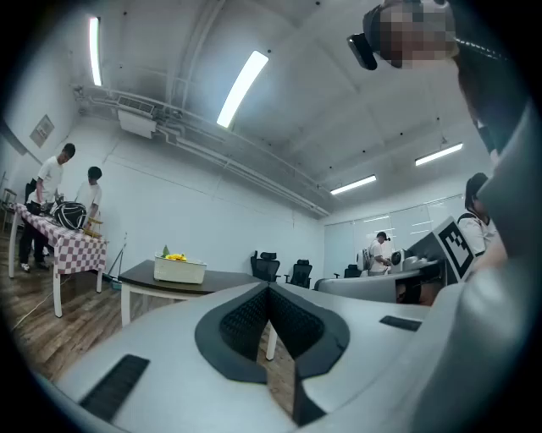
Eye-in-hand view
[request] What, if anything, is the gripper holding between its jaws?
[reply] The gripper isn't holding anything.
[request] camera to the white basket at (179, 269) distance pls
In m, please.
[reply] 0.65 metres
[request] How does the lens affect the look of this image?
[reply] It is a wide fisheye view with curved lines and dark, rounded corners.
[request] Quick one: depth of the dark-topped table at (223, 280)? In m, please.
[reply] 0.99 metres
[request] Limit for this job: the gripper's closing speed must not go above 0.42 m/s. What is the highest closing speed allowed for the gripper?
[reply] 0.42 m/s
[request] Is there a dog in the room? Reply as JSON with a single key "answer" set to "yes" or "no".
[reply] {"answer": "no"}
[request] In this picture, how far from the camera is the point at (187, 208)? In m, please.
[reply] 2.21 metres
